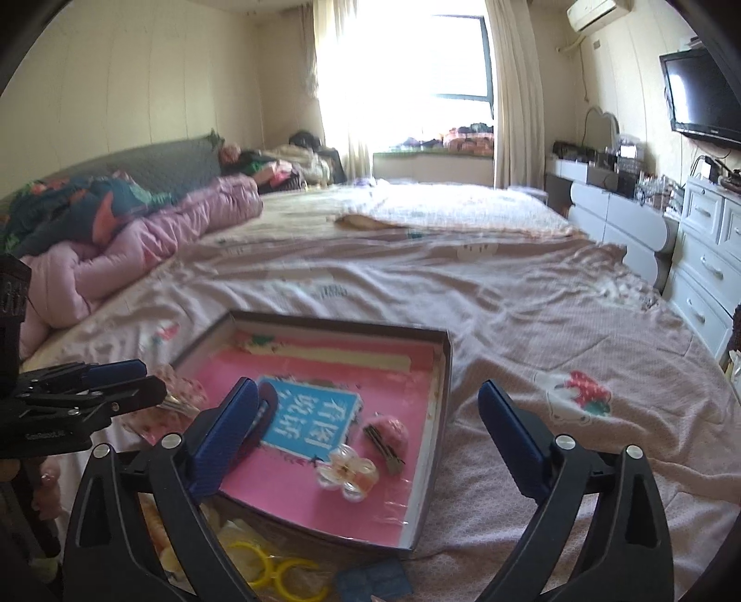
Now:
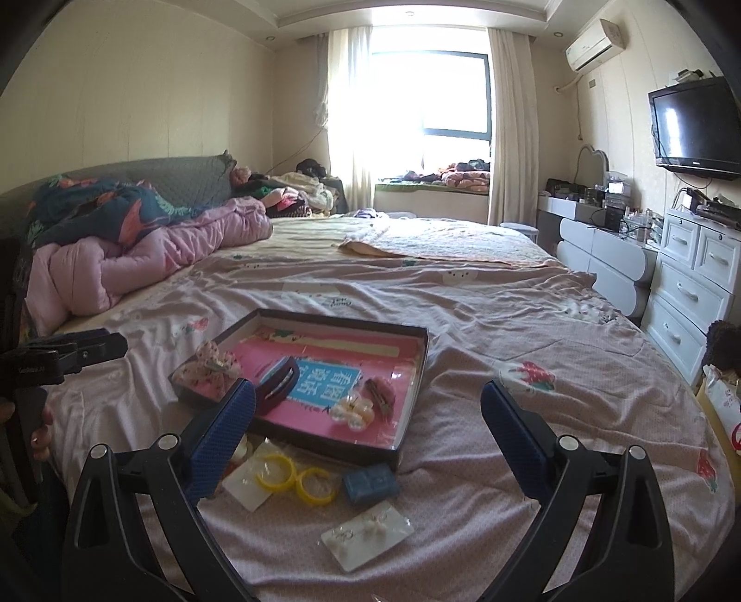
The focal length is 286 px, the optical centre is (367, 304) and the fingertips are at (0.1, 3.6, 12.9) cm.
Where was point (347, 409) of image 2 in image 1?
[339, 473]
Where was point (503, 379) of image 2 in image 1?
[551, 403]
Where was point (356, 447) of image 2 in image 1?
[350, 541]
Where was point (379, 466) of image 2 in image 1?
[384, 563]
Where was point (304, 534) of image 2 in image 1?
out of view
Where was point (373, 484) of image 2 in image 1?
[375, 590]
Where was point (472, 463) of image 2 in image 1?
[513, 542]
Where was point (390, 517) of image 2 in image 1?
out of view
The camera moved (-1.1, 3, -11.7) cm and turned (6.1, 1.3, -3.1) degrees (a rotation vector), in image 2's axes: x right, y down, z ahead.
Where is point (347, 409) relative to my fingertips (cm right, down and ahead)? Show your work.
In image 1: (339, 473)
Lens distortion: too large to triangulate
Depth ≈ 28.1 cm
Right of the camera ≈ -2.1 cm
Down from the camera ≈ 10.9 cm
Offset = (right, down, depth) - fingertips = (-2.1, 10.9, 28.1) - (0.1, 3.6, 12.9) = (-2.2, 7.3, 15.2) cm
Between the fingers? no
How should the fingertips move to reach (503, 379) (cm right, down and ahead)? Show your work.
In image 1: (551, 403)
Lens distortion: too large to triangulate
Depth ≈ 31.9 cm
Right of the camera ≈ 17.0 cm
Down from the camera ≈ 9.3 cm
Offset = (right, down, depth) - fingertips = (17.0, 9.3, 31.9) - (0.1, 3.6, 12.9) = (16.9, 5.7, 19.0) cm
Between the fingers? no
